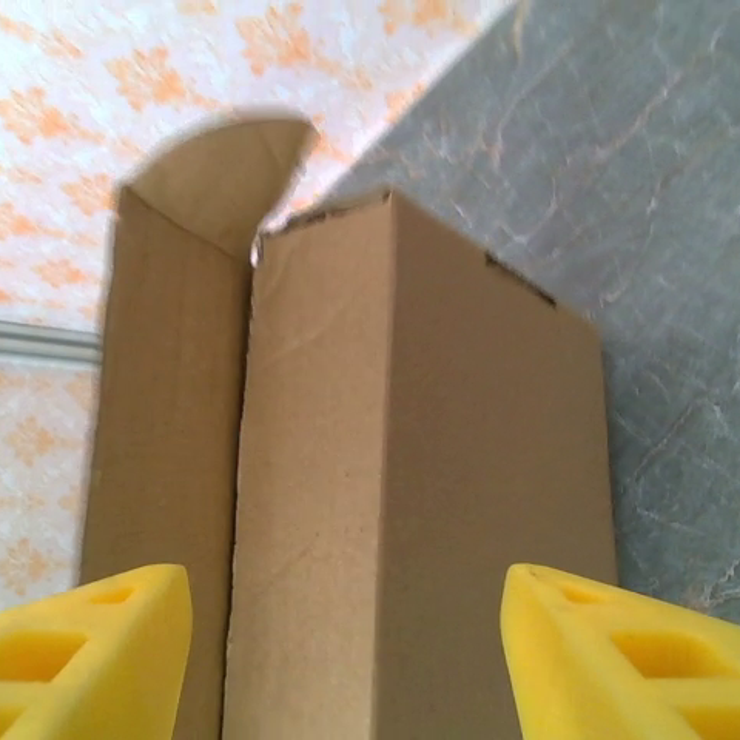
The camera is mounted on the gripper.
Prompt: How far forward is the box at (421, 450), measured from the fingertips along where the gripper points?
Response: around 6.2 centimeters

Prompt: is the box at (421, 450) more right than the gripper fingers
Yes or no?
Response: yes

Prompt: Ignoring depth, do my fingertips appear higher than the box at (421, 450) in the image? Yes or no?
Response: no

